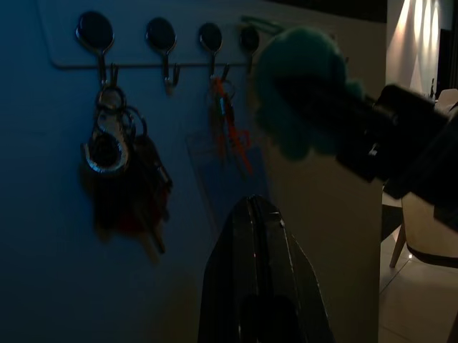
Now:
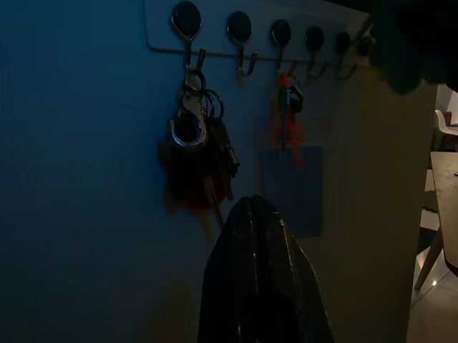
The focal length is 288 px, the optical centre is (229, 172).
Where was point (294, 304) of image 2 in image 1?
on the gripper
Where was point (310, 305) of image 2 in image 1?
on the gripper
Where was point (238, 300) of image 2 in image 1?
on the gripper
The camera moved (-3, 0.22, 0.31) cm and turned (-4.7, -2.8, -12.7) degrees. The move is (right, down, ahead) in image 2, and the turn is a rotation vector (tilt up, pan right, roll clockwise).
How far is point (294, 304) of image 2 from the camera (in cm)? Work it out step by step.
Match in image 1: it moves with the camera, so can't triangulate
Estimated depth ≈ 6.6 cm
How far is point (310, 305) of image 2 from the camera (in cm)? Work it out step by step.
Match in image 1: it moves with the camera, so can't triangulate
Estimated depth ≈ 6.8 cm
